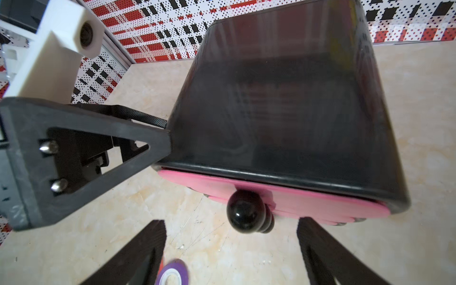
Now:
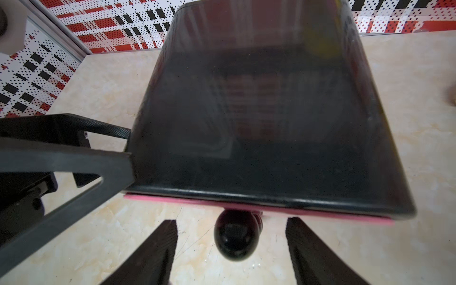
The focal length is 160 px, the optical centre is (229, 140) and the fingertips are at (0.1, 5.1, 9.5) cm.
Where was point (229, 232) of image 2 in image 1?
[240, 208]
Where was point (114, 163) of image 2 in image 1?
[158, 136]
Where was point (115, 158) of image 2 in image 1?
[159, 132]
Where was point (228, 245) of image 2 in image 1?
[238, 219]
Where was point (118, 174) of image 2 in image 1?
[160, 145]
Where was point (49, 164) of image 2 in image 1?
[117, 132]
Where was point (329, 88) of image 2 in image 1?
[342, 99]
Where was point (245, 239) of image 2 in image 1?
[253, 215]
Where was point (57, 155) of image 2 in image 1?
[122, 125]
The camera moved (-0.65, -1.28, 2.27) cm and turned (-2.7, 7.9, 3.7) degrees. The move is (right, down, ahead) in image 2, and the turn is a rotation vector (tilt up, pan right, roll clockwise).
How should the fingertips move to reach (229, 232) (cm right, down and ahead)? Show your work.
Same point in image 1: (240, 208)
Lens distortion: small
Corrected for the turn = (240, 208) rotated by (2.7, -7.9, -3.7) degrees = (222, 199)
Shift in y = 199 - 232 = -33 px
Pixels from centre = 199 - 140 = 59 px
Depth = (focal length · move down - pixels from centre · move ahead) / shift = (160 · (-1.28) - 59 · 2.27) / (-33) = (-204.8 - 133.93) / (-33) = -338.73 / (-33) = 10.3 cm
Right of the camera ≈ 0.0 cm
Down from the camera ≈ 5.5 cm
Offset = (right, down, depth) - fingertips = (0.0, 5.5, 10.3) - (0.1, 5.1, 9.5) = (-0.1, 0.4, 0.8) cm
Would closing now pinch that exact spot? yes
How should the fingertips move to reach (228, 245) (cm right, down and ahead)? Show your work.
Same point in image 1: (238, 219)
Lens distortion: small
Corrected for the turn = (238, 219) rotated by (2.7, -7.9, -3.7) degrees = (221, 210)
Shift in y = 210 - 245 = -35 px
Pixels from centre = 210 - 140 = 70 px
Depth = (focal length · move down - pixels from centre · move ahead) / shift = (160 · (-1.28) - 70 · 2.27) / (-35) = (-204.8 - 158.9) / (-35) = -363.7 / (-35) = 10.4 cm
Right of the camera ≈ -0.1 cm
Down from the camera ≈ 6.4 cm
Offset = (right, down, depth) - fingertips = (-0.1, 6.4, 10.4) - (0.1, 5.1, 9.5) = (-0.2, 1.3, 0.9) cm
Would closing now pinch that exact spot? maybe
